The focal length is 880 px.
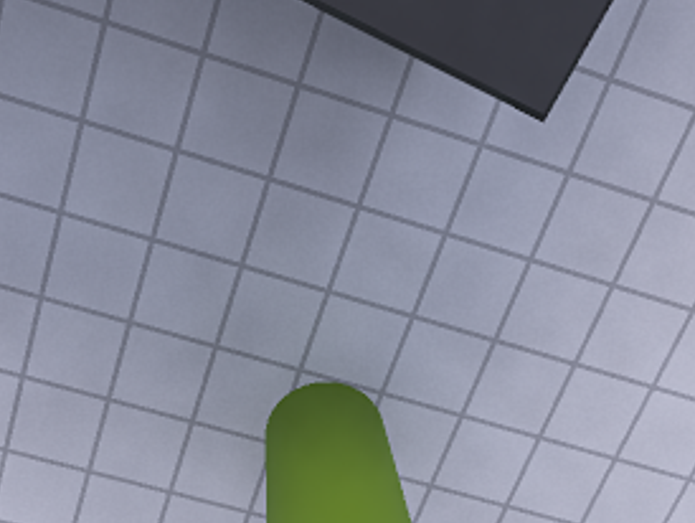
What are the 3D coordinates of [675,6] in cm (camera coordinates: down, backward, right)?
(-4.4, -16.4, 5.7)

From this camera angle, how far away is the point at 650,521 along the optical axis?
197 mm

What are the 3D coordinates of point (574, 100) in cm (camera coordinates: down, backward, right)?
(-2.9, -16.7, 4.1)

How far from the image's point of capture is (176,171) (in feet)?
0.537

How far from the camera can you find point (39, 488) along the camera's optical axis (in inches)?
7.12

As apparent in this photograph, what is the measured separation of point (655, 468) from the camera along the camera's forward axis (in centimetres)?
19.3

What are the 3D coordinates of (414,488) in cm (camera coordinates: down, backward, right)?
(4.9, -18.9, 1.5)

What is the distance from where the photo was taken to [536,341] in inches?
7.14

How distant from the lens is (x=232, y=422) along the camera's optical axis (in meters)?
0.180

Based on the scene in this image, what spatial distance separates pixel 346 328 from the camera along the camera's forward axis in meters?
0.176

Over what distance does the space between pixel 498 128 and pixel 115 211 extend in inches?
2.87

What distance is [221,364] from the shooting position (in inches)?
6.93

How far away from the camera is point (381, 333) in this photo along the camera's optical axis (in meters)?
0.177
